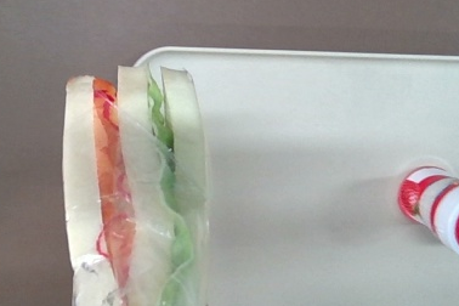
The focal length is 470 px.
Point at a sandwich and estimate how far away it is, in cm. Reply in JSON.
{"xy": [139, 219], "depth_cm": 14.1}
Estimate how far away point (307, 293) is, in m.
0.416
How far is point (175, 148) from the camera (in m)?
0.164
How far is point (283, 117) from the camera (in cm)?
38.7
